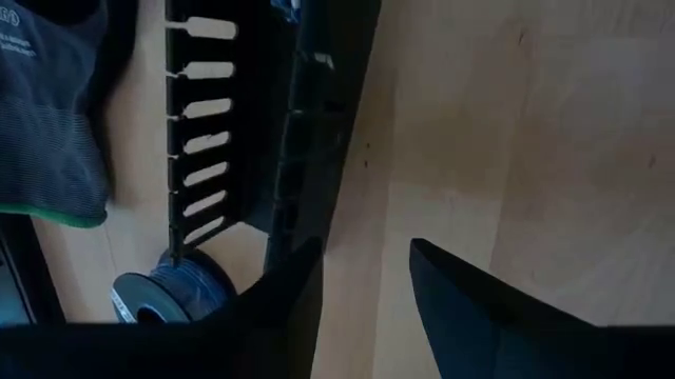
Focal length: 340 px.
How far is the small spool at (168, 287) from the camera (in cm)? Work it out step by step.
Actual size ≈ 6.9 cm
Opposite edges: (110, 292), (231, 283)
Size in pixels = sqrt((231 - 110)^2 + (292 - 283)^2) = 121 px
Distance from the camera = focal length * actual size / size in pixels = 340 * 6.9 / 121 = 19.4 cm
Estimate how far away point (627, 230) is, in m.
0.11
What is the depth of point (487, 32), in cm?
10.8
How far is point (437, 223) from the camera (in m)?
0.14
